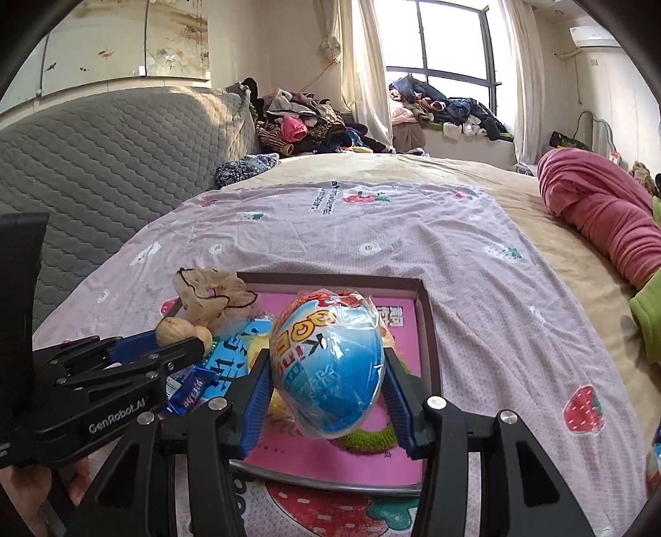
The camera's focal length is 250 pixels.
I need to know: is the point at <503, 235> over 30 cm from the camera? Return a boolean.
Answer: True
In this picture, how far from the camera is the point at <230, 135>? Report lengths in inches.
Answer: Roughly 43.3 in from the viewpoint.
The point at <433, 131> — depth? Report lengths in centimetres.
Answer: 200.4 cm from the camera.
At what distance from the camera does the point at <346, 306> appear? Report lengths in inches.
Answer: 3.9 in from the camera.
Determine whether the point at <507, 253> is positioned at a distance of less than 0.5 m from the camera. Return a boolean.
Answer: True
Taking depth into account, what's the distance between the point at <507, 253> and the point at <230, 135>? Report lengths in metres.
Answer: Just about 1.346 m.
